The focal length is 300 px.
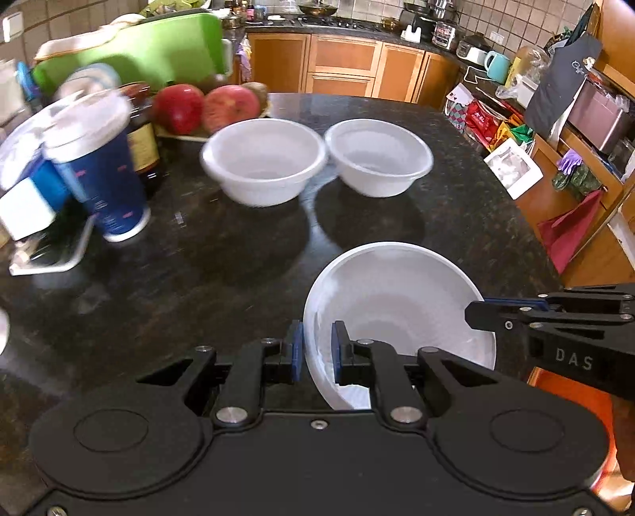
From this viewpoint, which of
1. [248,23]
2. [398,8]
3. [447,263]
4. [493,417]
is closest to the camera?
[493,417]

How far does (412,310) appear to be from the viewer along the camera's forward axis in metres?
0.20

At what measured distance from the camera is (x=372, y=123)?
360 millimetres

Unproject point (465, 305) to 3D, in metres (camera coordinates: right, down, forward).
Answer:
(0.100, 0.032, 0.185)

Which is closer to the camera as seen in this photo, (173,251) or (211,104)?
(173,251)

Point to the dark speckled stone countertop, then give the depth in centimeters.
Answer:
(456, 222), 34.7 centimeters

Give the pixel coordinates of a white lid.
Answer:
(93, 126)

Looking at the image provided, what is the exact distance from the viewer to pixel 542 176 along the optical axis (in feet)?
3.94

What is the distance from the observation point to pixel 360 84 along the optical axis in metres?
2.29

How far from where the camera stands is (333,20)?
202.3 centimetres

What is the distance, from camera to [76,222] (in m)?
0.26

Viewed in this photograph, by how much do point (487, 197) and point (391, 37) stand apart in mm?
2378

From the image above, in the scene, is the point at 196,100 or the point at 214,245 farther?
the point at 196,100

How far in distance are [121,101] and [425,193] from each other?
1.220 feet

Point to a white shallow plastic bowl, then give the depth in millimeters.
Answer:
(397,301), 204 millimeters

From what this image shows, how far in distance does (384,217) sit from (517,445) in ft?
1.01

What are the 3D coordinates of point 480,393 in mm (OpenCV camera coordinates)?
(40, 34, 61)

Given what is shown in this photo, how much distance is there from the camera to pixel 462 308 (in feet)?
0.61

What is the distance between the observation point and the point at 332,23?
6.416 feet

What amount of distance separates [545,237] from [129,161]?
1.74 m
